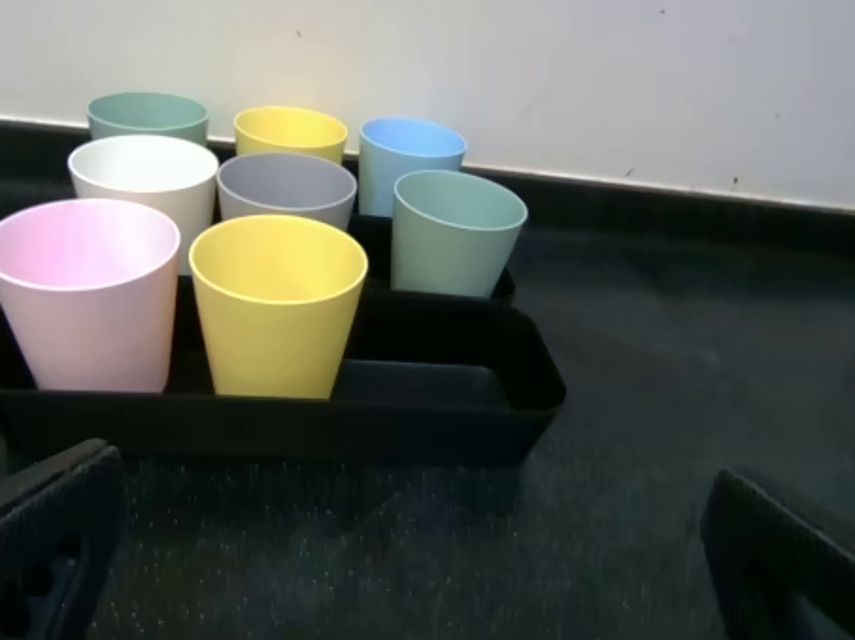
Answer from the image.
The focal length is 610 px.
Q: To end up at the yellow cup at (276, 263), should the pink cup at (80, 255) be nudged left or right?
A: Right.
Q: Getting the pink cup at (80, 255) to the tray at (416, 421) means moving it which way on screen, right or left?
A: Right.
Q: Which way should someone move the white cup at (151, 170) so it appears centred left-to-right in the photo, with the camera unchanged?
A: Right.
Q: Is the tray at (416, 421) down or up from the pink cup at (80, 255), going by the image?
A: Down.
